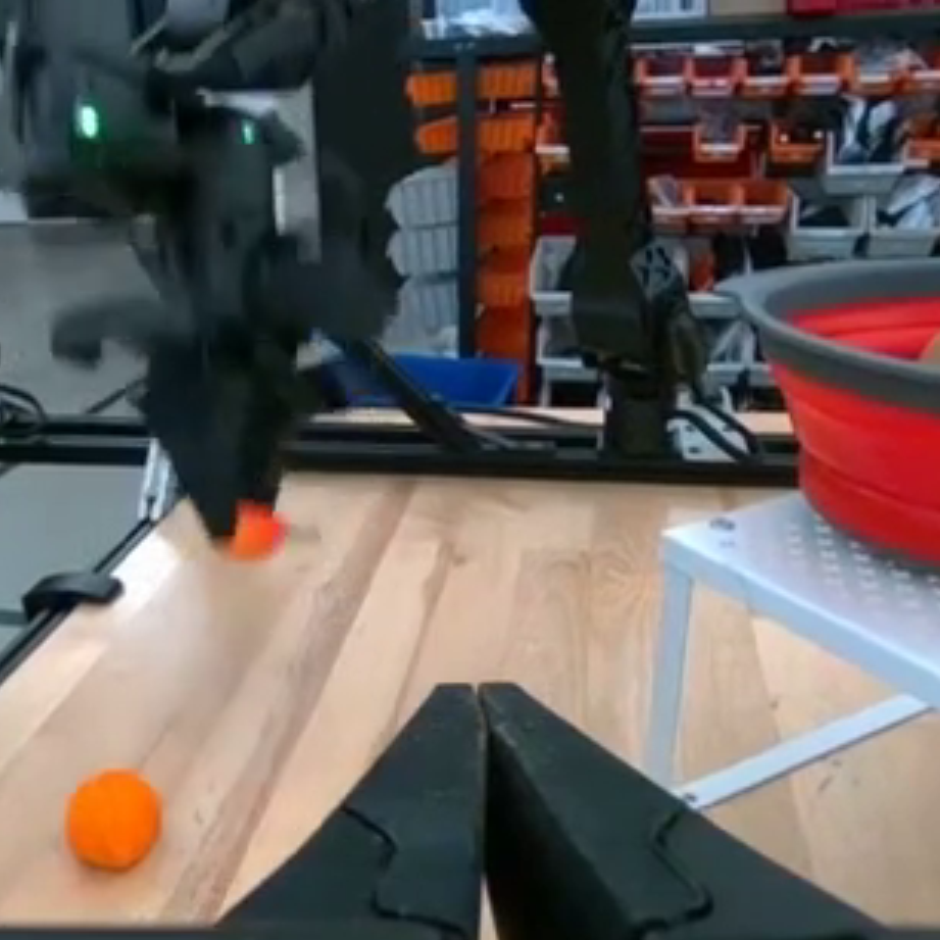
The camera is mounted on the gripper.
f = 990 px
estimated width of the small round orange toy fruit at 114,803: 0.04 m
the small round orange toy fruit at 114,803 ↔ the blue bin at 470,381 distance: 2.27 m
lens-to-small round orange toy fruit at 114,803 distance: 0.42 m
